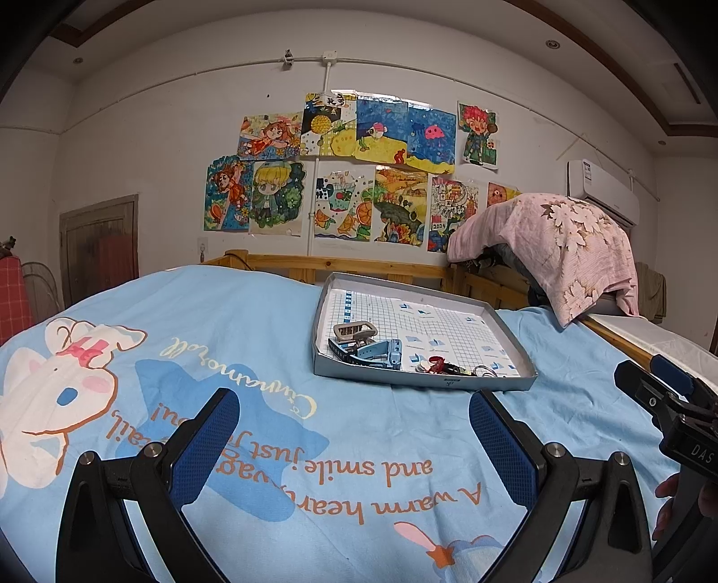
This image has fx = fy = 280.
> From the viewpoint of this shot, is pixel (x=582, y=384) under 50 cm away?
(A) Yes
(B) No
A
